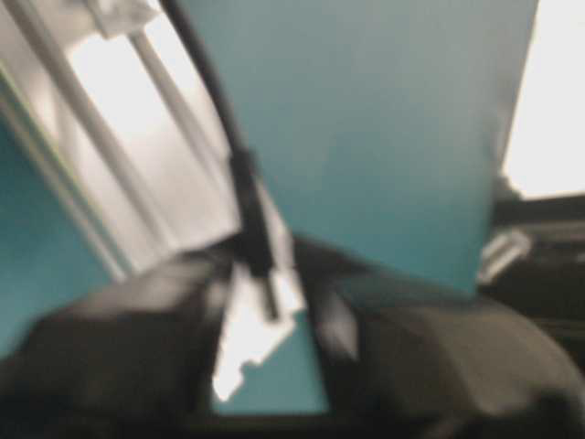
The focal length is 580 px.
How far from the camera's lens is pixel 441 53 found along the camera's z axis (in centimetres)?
34.4

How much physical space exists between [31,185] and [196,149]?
0.187 ft

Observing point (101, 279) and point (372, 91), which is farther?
point (372, 91)

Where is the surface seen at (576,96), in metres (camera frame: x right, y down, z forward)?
(0.229, -0.092, 0.449)

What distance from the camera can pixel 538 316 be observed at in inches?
14.06

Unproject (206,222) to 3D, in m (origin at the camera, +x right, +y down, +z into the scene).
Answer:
(-0.027, 0.003, 0.208)

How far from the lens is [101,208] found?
0.186m

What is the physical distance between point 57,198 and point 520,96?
0.321 meters

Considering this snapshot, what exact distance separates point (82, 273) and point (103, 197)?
0.034 metres

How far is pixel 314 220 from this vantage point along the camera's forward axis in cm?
27.4

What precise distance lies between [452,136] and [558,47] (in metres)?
0.163

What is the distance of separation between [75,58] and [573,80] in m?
0.399

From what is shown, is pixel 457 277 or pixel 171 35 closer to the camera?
pixel 171 35

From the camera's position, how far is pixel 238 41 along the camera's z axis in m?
0.252

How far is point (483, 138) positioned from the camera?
36.6cm

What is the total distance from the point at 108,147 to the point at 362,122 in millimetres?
150

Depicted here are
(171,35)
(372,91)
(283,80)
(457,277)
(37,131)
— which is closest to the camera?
(37,131)

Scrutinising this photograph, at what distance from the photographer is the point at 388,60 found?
1.030ft

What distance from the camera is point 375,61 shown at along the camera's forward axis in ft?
1.008

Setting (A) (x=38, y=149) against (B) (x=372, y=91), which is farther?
(B) (x=372, y=91)

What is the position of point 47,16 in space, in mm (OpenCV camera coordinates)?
(-71, -60, 176)

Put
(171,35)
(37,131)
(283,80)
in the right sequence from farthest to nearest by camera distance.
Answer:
(283,80)
(171,35)
(37,131)

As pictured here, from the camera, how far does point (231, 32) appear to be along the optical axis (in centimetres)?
25.1
